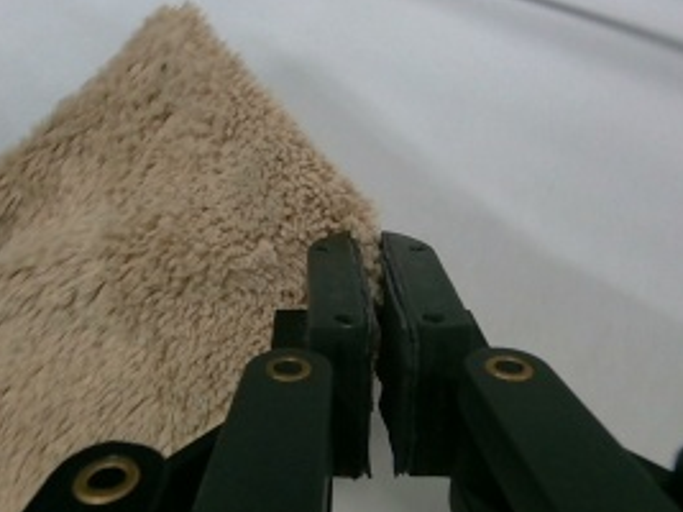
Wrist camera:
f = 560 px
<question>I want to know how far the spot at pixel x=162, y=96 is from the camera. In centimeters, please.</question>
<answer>about 16.8 centimetres</answer>
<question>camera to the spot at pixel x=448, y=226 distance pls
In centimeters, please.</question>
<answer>about 15.1 centimetres</answer>
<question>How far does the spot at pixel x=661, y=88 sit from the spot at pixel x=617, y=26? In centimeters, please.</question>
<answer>about 2.7 centimetres</answer>
